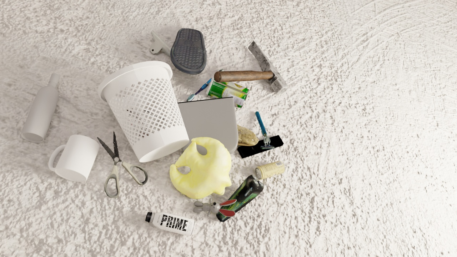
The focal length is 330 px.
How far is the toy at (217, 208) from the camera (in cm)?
82.9
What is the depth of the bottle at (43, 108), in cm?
84.4
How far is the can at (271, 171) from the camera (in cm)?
94.1
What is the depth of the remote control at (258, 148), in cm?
98.9
